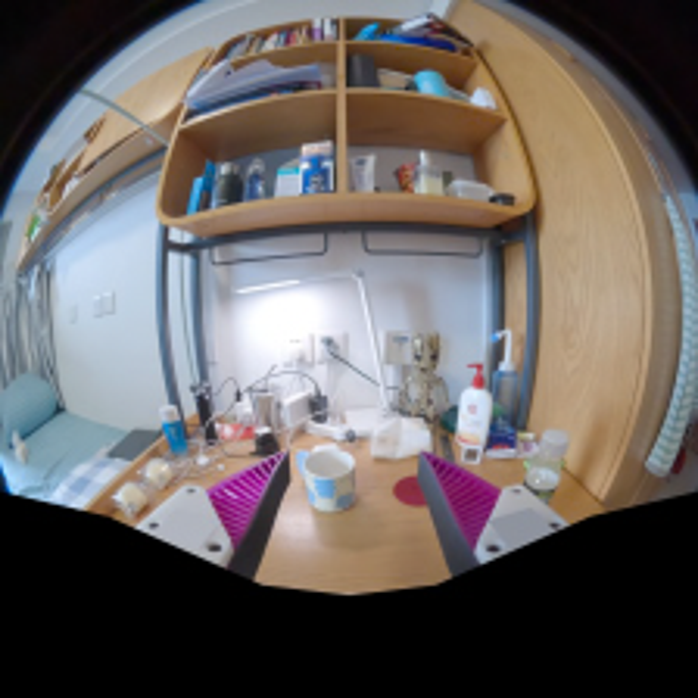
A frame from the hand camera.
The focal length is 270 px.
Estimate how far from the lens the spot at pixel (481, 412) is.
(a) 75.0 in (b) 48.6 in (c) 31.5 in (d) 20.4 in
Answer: d
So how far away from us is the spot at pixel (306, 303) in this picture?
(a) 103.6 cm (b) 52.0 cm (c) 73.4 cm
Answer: c
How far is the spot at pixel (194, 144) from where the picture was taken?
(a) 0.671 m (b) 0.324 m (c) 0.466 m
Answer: c
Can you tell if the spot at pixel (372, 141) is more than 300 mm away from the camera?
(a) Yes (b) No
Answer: a
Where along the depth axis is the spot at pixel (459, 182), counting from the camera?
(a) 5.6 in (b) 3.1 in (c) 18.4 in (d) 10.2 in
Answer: c
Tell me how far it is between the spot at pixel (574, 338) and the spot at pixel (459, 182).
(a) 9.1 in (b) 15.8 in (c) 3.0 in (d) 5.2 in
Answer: b
